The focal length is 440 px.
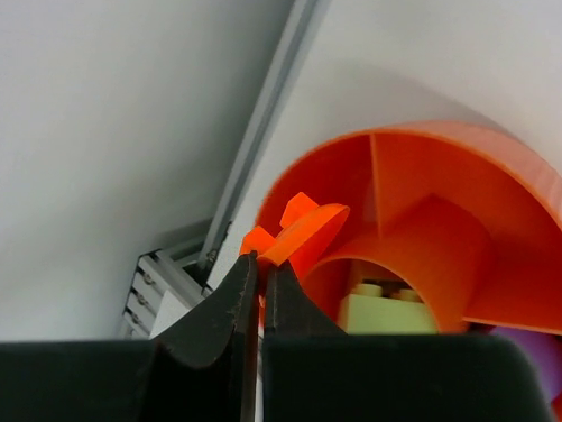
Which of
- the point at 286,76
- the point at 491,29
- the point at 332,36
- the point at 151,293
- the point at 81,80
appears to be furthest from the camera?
the point at 151,293

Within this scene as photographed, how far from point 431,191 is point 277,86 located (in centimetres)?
18.3

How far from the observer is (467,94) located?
0.764 ft

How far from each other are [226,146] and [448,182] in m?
0.276

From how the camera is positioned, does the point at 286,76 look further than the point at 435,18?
Yes

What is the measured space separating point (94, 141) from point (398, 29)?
0.229 metres

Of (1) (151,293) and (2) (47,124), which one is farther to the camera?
(1) (151,293)

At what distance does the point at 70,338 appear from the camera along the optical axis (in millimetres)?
450

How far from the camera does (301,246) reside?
0.138 m

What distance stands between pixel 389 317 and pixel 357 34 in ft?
0.557

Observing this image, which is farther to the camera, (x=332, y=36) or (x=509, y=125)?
(x=332, y=36)

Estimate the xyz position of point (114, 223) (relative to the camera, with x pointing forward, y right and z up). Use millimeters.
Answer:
(401, -151, -12)

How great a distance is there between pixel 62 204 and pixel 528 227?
1.048 feet

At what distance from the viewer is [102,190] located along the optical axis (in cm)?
36.5

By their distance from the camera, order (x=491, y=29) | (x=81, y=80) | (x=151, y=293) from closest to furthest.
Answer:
(x=491, y=29)
(x=81, y=80)
(x=151, y=293)

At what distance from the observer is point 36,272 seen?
36.3cm

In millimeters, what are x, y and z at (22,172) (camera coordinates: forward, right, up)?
(300, -177, 27)

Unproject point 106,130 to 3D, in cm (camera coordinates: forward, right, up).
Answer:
(33.2, -13.2, 6.1)

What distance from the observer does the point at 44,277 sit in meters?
0.375

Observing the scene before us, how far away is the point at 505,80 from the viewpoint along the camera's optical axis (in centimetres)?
22.1

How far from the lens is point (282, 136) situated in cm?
30.9

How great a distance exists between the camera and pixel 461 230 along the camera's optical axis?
20.6 cm

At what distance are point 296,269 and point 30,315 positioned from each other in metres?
0.343
